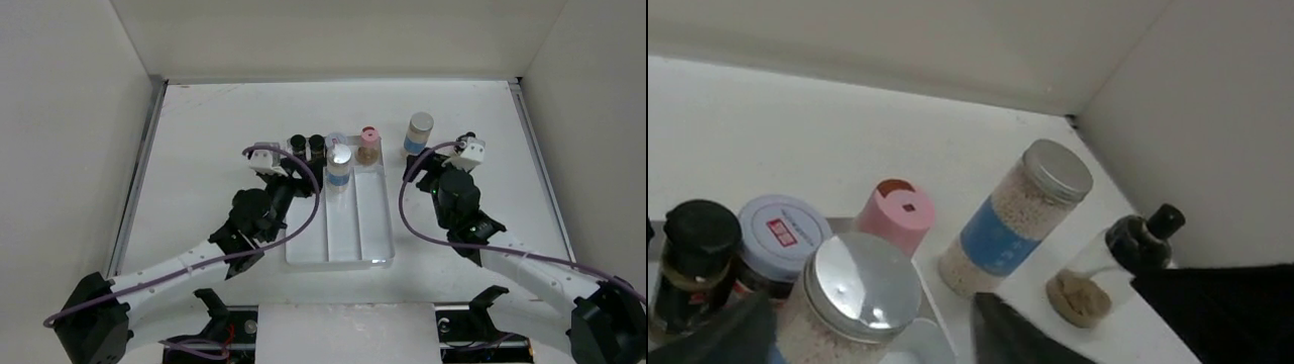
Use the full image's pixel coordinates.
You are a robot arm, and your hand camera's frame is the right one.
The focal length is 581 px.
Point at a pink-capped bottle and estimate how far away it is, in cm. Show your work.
Position in the image: (896, 214)
Opposite edges: (870, 198), (927, 232)
Size in pixels = sqrt((927 - 870)^2 + (232 - 198)^2) = 66 px
Real size ≈ 4.4 cm
Distance from the camera = focal length * real size / size in pixels = 581 * 4.4 / 66 = 38.7 cm
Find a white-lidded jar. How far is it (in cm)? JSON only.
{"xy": [781, 238], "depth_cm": 34.7}
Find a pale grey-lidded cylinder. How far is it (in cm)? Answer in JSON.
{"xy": [834, 337], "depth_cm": 27.1}
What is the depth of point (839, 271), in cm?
27.1
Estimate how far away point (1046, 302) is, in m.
0.574
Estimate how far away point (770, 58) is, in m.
0.651
